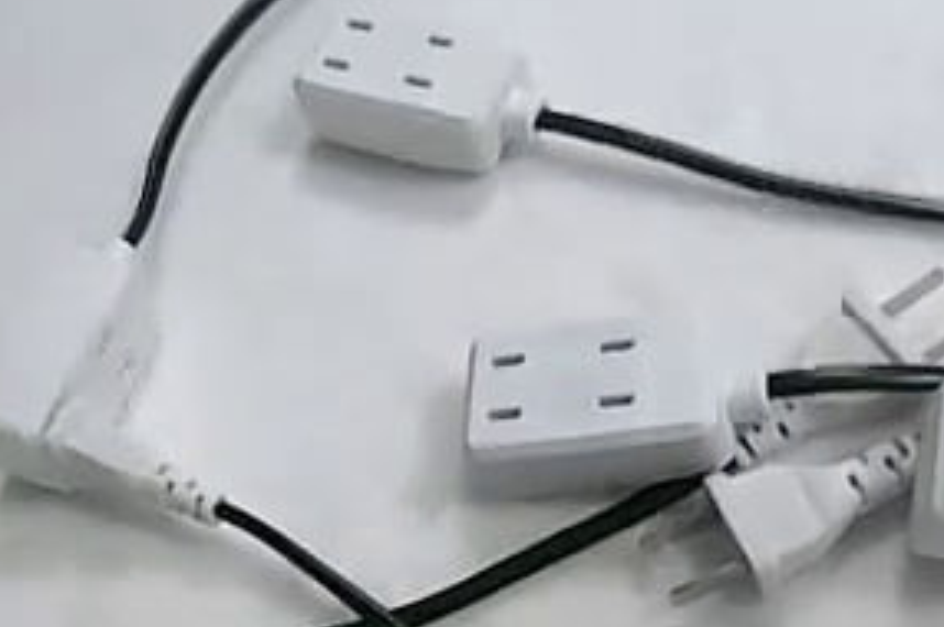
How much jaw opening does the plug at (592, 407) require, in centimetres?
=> 3.2cm
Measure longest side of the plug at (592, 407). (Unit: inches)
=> 2.2in
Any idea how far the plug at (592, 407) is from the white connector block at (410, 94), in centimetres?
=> 9.4cm
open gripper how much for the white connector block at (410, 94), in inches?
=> 1.2in
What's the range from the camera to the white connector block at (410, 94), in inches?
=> 13.0in
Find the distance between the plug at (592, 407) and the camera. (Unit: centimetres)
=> 27.9cm
